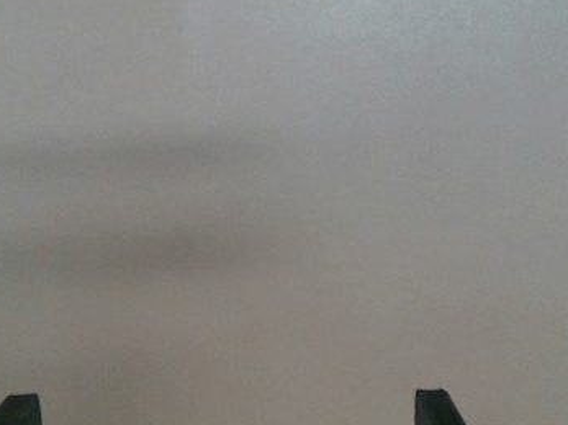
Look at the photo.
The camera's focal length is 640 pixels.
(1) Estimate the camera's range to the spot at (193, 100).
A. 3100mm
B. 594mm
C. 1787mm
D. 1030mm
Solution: B. 594mm
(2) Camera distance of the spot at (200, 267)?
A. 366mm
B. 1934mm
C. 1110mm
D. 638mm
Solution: D. 638mm
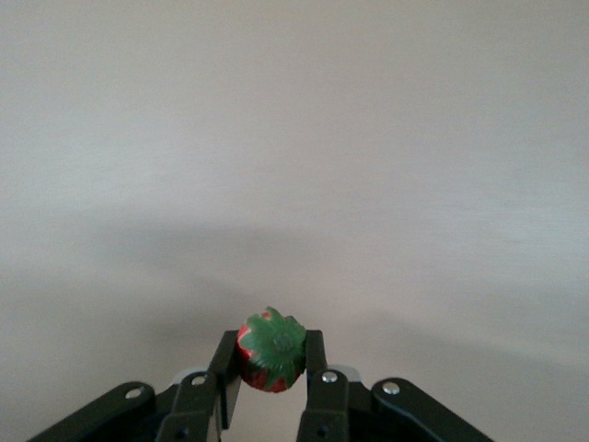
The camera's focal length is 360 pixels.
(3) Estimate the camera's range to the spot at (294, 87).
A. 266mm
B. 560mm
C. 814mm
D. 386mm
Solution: A. 266mm
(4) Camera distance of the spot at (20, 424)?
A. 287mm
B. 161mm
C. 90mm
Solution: A. 287mm
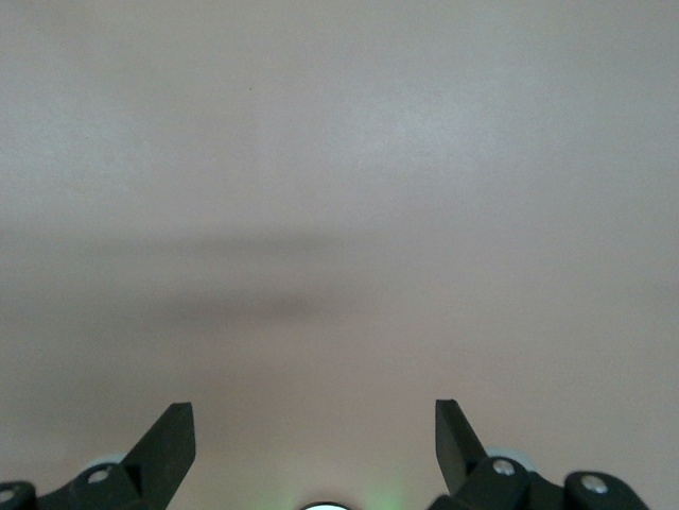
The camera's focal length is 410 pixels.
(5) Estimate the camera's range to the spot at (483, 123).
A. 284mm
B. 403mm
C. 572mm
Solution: C. 572mm
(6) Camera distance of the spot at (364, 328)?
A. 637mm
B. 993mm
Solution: A. 637mm
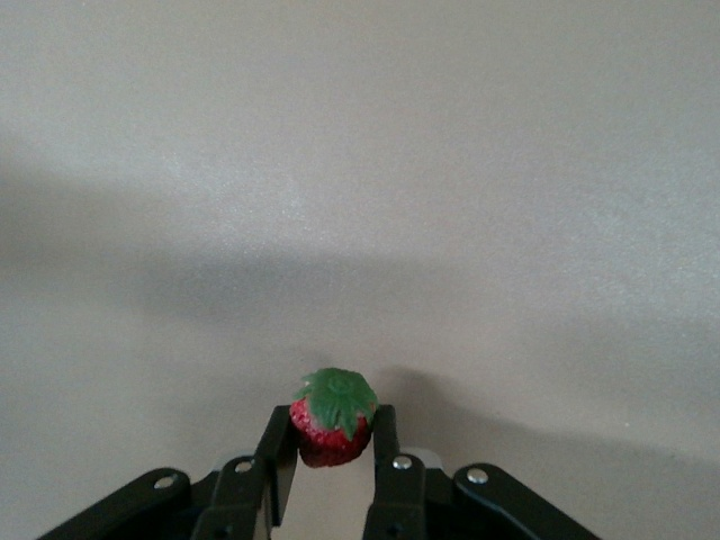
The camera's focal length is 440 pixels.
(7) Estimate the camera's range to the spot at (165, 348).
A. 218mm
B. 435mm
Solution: A. 218mm
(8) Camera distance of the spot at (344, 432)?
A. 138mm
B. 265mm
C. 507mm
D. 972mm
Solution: A. 138mm
